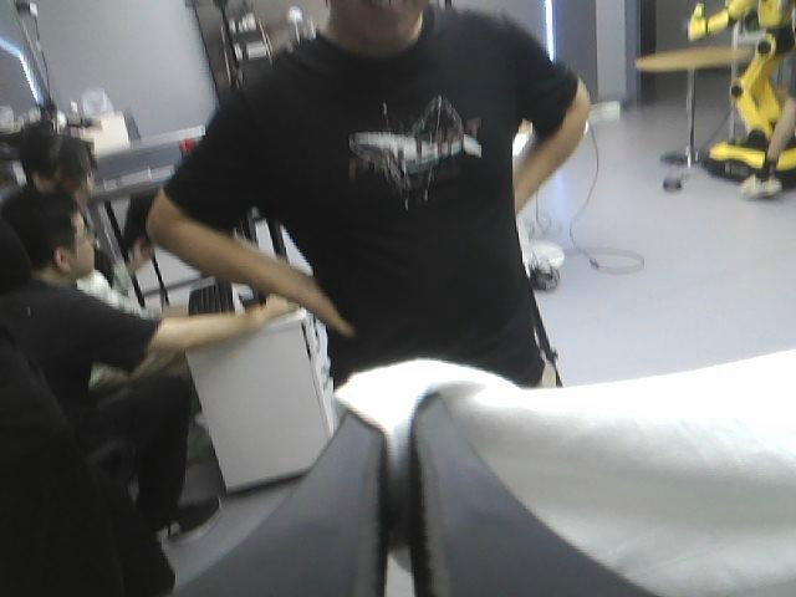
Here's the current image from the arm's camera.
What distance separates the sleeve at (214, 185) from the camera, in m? 0.859 metres.
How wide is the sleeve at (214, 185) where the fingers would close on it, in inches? 4.0 inches
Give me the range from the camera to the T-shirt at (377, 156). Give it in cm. 83.2 centimetres, roughly.
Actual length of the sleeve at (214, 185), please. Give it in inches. Looks like 6.1 inches.
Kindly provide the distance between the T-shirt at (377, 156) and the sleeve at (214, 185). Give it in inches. roughly 9.1 inches
